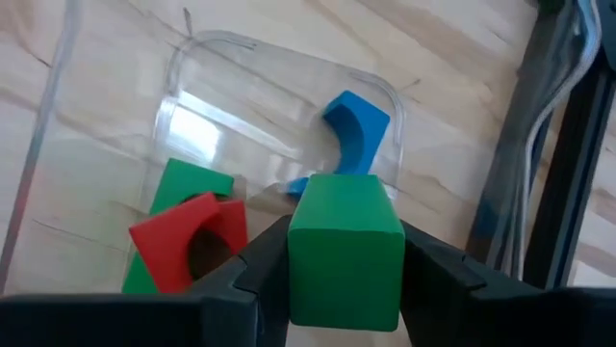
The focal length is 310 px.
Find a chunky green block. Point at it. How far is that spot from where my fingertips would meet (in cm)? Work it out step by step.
Where the fingertips would meet: at (345, 227), depth ≈ 10.9 cm
Chunky green block: at (345, 237), depth ≈ 7.9 cm
Forward = object depth - fingertip depth = 7.9 - 10.9 = -3.0 cm
Right of the fingertips ≈ -0.3 cm
Down from the fingertips ≈ -0.3 cm
Straight-line distance = √(forward² + right² + down²) = √((-3.0)² + (-0.3)² + (-0.3)²) = 3.0 cm
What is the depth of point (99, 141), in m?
0.157
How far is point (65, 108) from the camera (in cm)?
15.3
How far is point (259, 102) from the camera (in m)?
0.183
